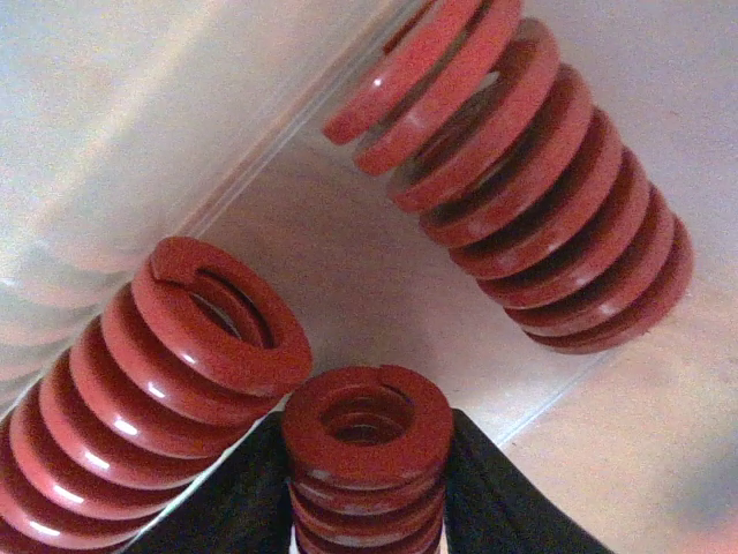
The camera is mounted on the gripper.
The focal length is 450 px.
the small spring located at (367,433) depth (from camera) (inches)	3.4
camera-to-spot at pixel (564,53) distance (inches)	3.0
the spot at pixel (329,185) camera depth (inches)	3.2
